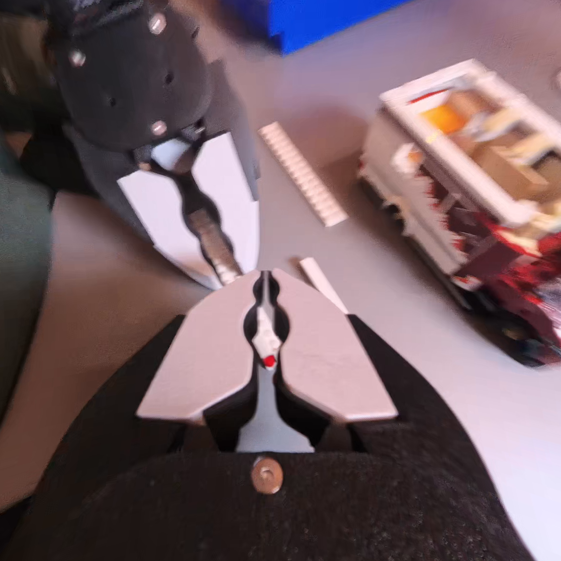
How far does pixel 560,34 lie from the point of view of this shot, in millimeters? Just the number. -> 301
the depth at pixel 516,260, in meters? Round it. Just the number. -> 0.14
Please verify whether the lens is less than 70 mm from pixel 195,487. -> yes
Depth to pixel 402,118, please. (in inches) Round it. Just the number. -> 7
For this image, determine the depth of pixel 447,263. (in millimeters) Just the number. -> 181
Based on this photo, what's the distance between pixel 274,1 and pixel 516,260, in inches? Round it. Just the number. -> 12
